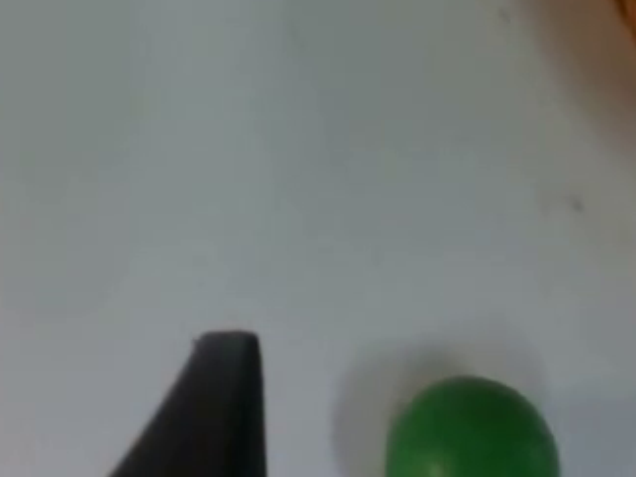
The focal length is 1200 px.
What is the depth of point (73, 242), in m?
0.297
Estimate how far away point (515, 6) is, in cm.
35.2
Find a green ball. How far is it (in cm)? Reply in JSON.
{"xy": [470, 454], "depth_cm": 28.1}
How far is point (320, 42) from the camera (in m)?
0.330
